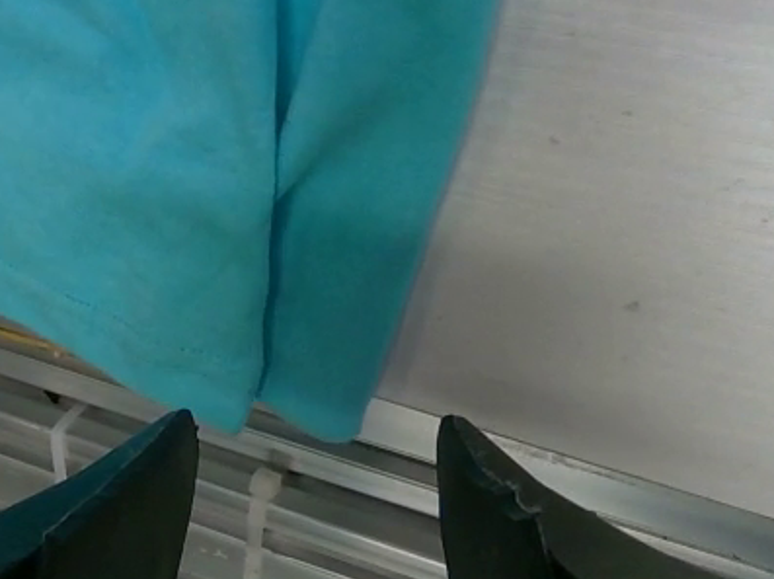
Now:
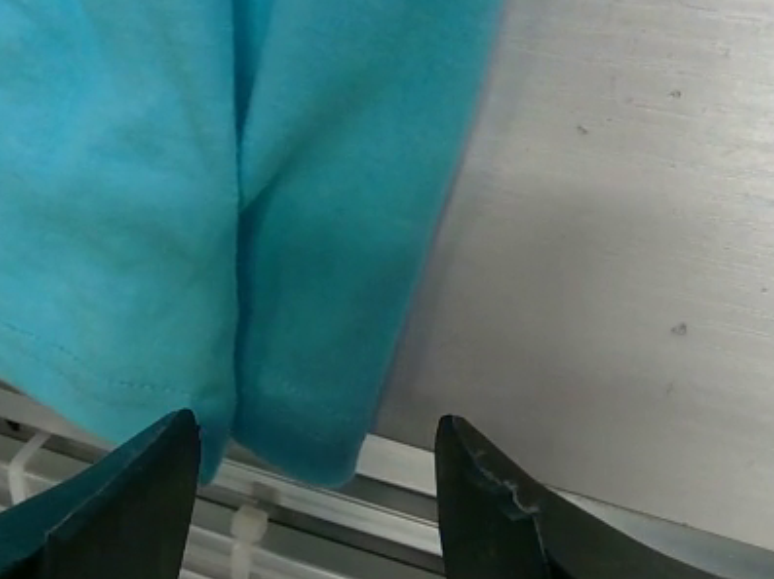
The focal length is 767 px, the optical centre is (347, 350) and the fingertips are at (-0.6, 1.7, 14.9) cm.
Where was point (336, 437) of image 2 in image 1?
[346, 400]
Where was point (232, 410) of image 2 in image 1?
[258, 374]
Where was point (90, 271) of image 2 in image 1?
[144, 250]
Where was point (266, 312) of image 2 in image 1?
[290, 290]
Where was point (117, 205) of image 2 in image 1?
[172, 194]
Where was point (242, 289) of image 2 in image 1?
[273, 267]
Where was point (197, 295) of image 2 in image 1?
[234, 272]
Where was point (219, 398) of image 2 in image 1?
[247, 363]
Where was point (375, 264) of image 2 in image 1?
[383, 249]
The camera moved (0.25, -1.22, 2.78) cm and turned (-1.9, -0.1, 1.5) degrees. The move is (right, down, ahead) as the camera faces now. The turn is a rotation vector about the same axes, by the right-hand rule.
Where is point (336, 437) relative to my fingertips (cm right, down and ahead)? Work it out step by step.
Match in image 1: (346, 400)
Lens distortion: small
Without the rotation = (346, 400) rotated by (1.9, 0.1, -1.5) degrees = (348, 374)
Shift in y = 374 - 437 = -63 px
Pixels from centre = 374 - 350 = 24 px
Depth = (focal length * move down - pixels from centre * move ahead) / shift = (767 * (-1.22) - 24 * 2.78) / (-63) = (-935.74 - 66.72) / (-63) = -1002.46 / (-63) = 15.9 cm
Right of the camera = (x - centre x) * depth / focal length = (336 - 347) * 15.9 / 767 = -0.2 cm
Down from the camera = (y - centre y) * depth / focal length = (437 - 350) * 15.9 / 767 = 1.8 cm
From the fingertips = (right, down, depth) - fingertips = (-0.2, 1.8, 15.9) - (-0.6, 1.7, 14.9) = (0.4, 0.1, 1.0) cm
Between the fingers? yes
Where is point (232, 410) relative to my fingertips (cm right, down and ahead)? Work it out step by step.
Match in image 1: (258, 374)
Lens distortion: small
Without the rotation = (258, 374) rotated by (1.9, 0.1, -1.5) degrees = (260, 351)
Shift in y = 351 - 410 = -59 px
Pixels from centre = 351 - 350 = 1 px
Depth = (focal length * move down - pixels from centre * move ahead) / shift = (767 * (-1.22) - 1 * 2.78) / (-59) = (-935.74 - 2.78) / (-59) = -938.52 / (-59) = 15.9 cm
Right of the camera = (x - centre x) * depth / focal length = (232 - 347) * 15.9 / 767 = -2.4 cm
Down from the camera = (y - centre y) * depth / focal length = (410 - 350) * 15.9 / 767 = 1.2 cm
From the fingertips = (right, down, depth) - fingertips = (-2.4, 1.2, 15.9) - (-0.6, 1.7, 14.9) = (-1.8, -0.5, 1.0) cm
Between the fingers? maybe
